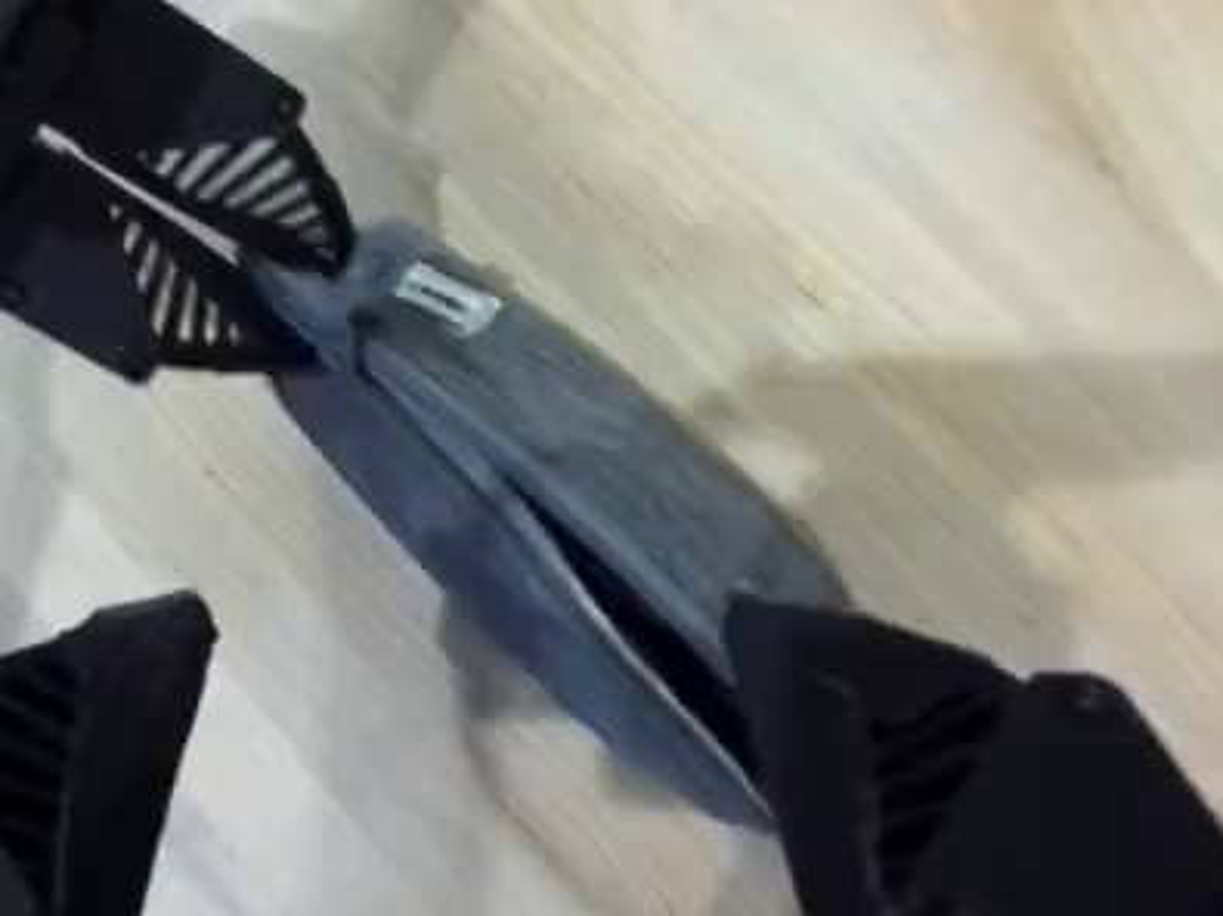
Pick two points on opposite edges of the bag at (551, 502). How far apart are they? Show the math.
Physical size ≈ 8.5 cm
Edge pixels: (459, 602), (651, 396)
Size in pixels = √((651 − 459)² + (602 − 396)²) = 282 px
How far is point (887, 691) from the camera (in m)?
0.147
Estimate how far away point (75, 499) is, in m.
0.430
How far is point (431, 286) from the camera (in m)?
0.343
